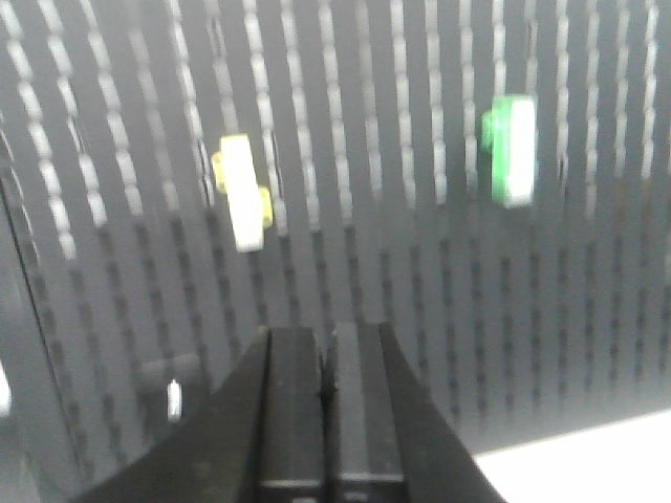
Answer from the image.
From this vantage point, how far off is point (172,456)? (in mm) About 70 mm.
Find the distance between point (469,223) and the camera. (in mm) About 259 mm.
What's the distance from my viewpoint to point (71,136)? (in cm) About 22.2 cm.
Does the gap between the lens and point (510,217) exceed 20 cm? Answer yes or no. Yes.
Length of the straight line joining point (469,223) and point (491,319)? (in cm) About 5.4 cm.
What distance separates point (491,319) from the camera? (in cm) About 27.3 cm.
